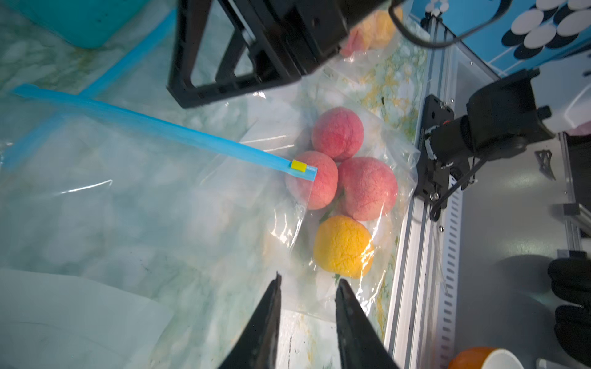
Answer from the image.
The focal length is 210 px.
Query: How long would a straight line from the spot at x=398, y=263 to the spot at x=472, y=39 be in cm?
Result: 55
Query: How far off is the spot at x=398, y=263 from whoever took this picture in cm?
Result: 30
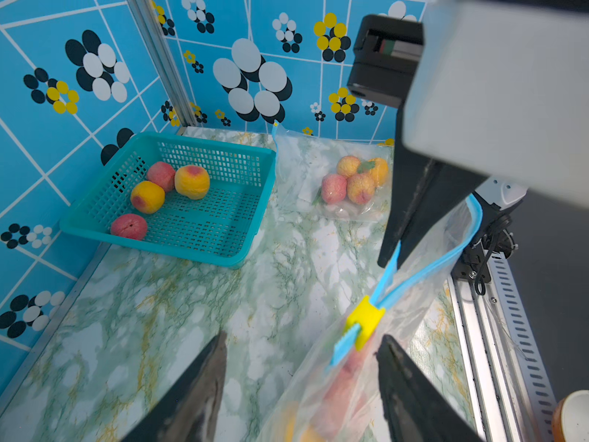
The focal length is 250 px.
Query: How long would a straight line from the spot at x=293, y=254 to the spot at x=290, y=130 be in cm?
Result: 39
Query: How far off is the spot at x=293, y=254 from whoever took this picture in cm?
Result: 52
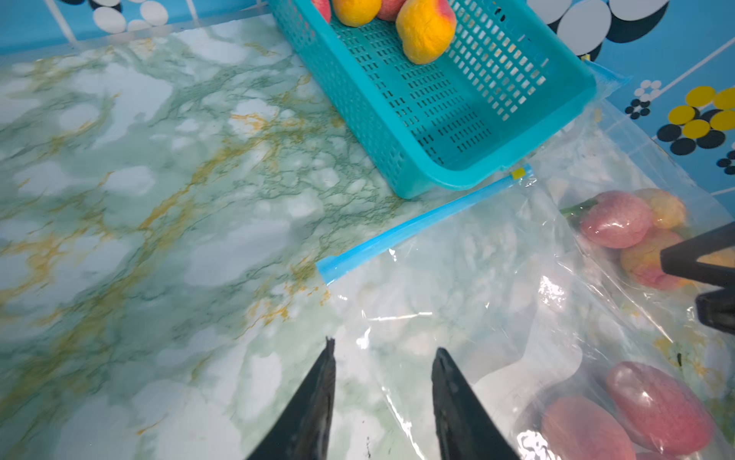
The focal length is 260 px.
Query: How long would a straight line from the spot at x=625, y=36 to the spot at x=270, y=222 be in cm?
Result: 60
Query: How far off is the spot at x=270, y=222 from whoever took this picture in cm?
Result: 24
